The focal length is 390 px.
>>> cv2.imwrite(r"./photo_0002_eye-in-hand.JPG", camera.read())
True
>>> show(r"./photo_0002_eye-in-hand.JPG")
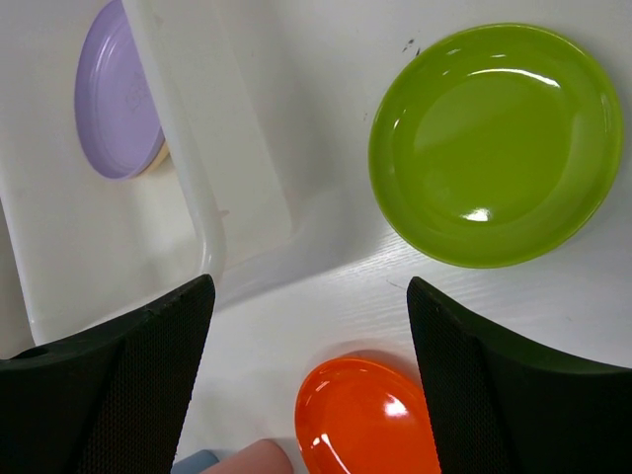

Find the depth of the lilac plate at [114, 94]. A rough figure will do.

47 centimeters

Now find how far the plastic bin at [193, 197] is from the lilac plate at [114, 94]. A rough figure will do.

32 centimeters

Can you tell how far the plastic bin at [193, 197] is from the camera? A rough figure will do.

24 centimeters

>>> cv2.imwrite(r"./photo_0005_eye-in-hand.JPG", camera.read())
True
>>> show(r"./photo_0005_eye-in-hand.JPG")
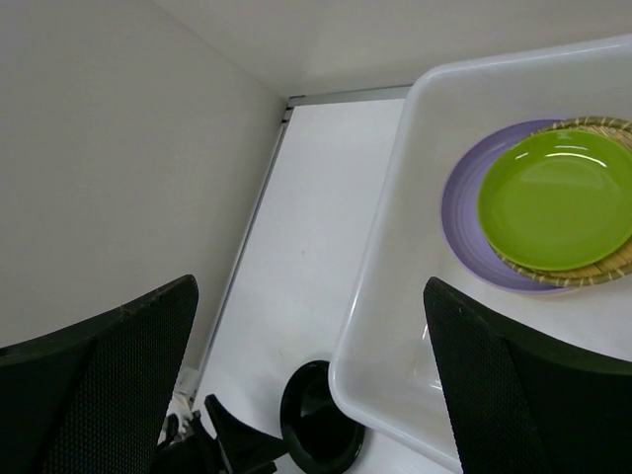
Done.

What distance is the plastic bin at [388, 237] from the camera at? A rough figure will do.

43 centimeters

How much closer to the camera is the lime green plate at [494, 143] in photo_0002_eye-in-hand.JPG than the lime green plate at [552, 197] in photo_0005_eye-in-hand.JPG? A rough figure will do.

15 centimeters

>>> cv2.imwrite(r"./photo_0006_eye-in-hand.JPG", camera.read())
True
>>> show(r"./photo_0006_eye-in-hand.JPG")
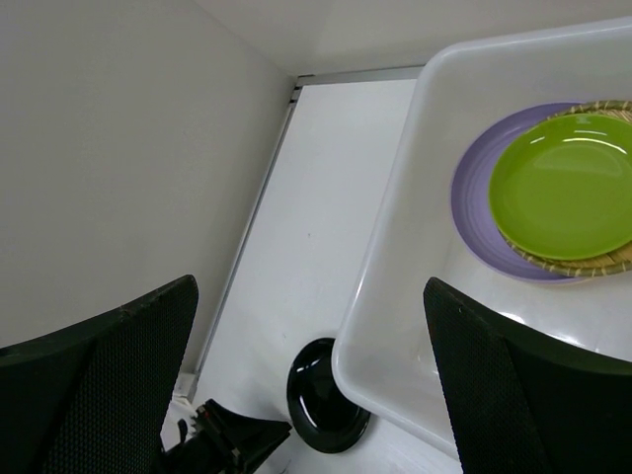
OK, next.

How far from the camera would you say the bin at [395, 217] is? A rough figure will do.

42 centimeters

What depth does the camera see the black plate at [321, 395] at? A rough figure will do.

55 centimeters

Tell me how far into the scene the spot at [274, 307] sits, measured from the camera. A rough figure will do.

67 centimeters

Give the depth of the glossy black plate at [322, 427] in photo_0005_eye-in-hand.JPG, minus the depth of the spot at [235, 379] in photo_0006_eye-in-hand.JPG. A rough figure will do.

-14 centimeters

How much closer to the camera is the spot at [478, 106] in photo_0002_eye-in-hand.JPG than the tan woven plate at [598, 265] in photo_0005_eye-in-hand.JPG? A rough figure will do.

11 centimeters

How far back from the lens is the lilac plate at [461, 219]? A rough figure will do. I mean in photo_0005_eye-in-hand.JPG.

46 centimeters

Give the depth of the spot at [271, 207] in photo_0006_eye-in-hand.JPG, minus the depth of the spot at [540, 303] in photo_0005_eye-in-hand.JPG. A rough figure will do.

33 centimeters

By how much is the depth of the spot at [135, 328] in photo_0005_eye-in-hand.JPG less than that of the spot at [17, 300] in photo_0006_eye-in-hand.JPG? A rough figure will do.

47 centimeters

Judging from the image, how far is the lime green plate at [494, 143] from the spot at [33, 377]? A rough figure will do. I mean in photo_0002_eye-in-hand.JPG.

26 centimeters

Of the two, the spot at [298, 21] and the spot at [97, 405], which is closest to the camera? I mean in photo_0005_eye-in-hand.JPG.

The spot at [97, 405]

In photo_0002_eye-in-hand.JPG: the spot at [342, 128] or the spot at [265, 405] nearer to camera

The spot at [342, 128]

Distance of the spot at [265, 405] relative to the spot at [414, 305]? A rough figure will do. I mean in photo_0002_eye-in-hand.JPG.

32 centimeters

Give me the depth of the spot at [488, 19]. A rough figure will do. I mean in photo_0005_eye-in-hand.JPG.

44 centimeters

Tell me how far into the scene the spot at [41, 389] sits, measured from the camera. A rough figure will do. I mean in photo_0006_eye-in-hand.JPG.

7 centimeters

